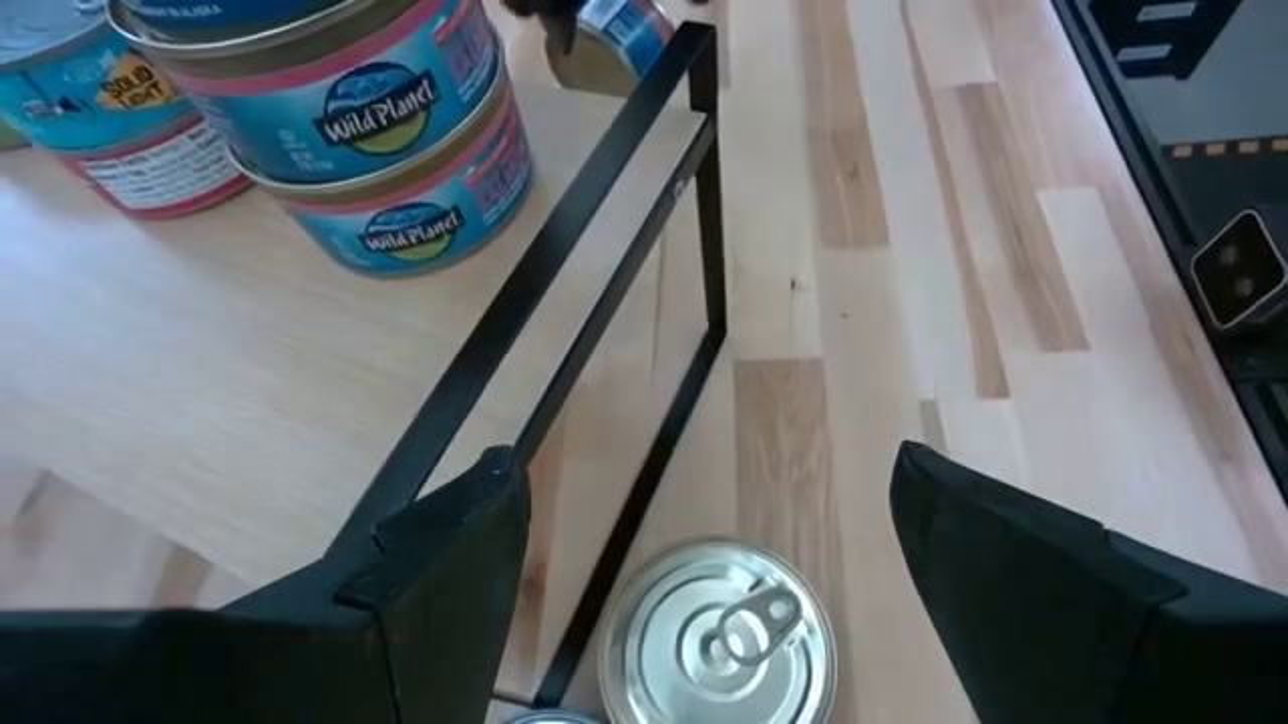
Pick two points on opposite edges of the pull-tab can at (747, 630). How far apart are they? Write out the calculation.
True size ~ 8.7 cm
Endpoints: (598, 630), (832, 630)
Size in pixels = 832 - 598 = 234 px
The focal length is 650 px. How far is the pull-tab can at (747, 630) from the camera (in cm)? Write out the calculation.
Distance from the camera = focal length * true size / size in pixels = 650 * 8.7 / 234 = 24.2 cm
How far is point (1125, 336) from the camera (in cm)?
32.2
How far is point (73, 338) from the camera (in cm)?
21.2
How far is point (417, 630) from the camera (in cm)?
6.6
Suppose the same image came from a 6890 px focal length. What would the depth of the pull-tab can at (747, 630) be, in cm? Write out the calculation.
Distance from the camera = focal length * true size / size in pixels = 6890 * 8.7 / 234 = 256.2 cm
